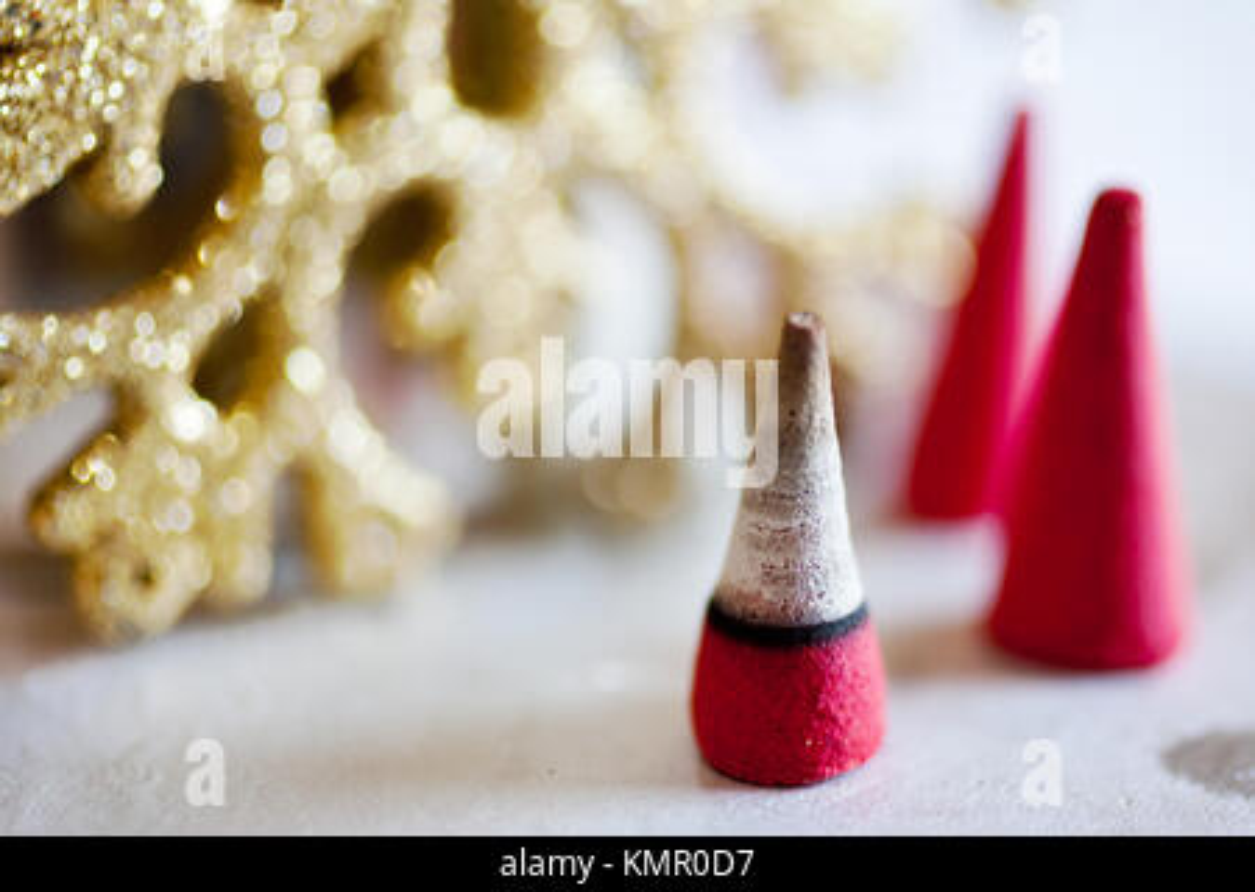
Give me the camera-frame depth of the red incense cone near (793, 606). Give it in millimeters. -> In this image, the depth of the red incense cone near (793, 606) is roughly 135mm.
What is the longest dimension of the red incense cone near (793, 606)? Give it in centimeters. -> At its longest, the red incense cone near (793, 606) measures roughly 3cm.
